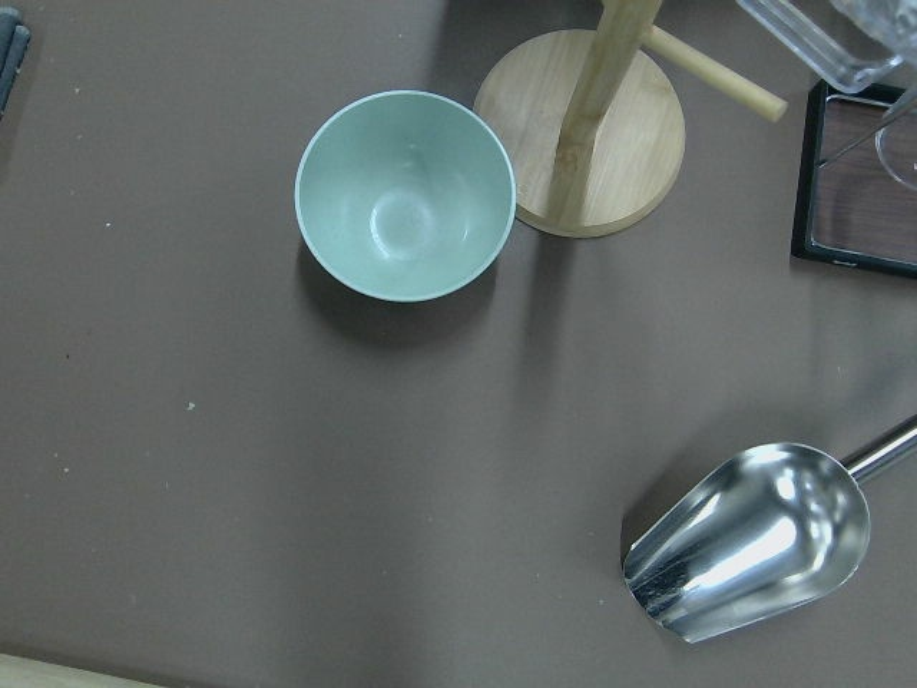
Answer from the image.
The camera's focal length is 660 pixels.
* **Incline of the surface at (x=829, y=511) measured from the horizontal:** 37°
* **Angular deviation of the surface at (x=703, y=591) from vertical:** 80°
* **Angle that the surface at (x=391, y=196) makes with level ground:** 13°
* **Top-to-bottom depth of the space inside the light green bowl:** 45 mm
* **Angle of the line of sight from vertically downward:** 8°
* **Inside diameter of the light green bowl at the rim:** 125 mm
